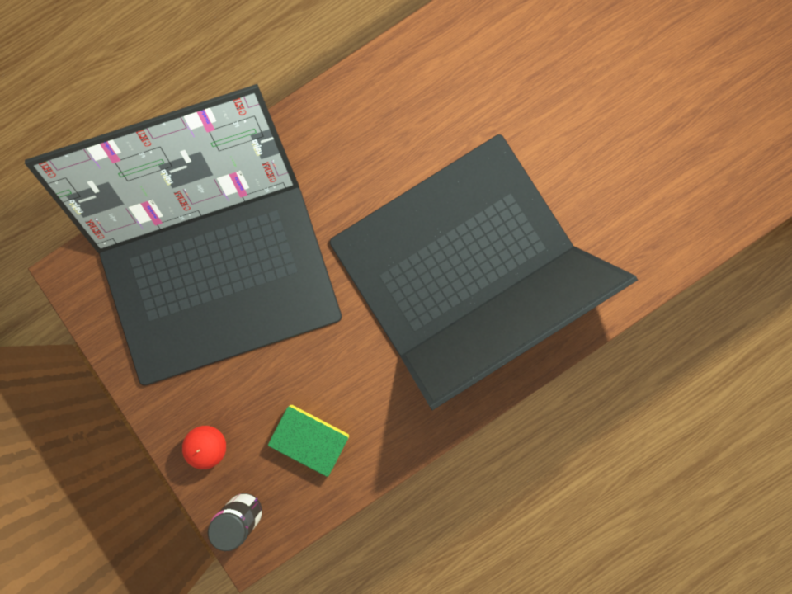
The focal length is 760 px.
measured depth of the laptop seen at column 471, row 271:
1.28 m
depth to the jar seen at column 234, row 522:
1.13 m
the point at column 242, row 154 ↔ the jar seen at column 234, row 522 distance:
0.57 m
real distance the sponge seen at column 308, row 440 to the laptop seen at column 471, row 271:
0.39 m
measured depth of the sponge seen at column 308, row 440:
1.25 m
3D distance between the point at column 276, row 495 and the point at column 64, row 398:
0.76 m
